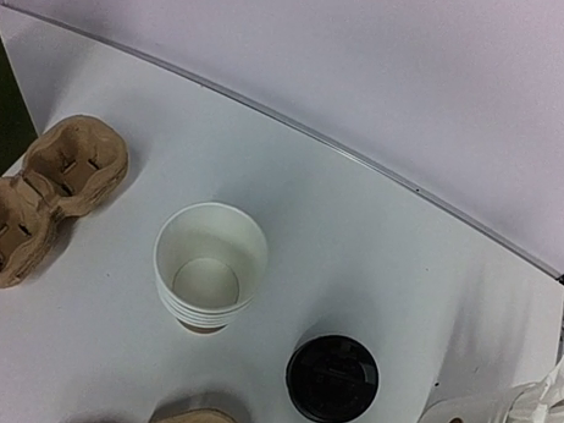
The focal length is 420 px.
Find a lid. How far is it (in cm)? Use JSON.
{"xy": [332, 378], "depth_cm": 39.6}
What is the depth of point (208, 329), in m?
0.403
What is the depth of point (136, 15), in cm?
50.7
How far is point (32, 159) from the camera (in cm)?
37.2
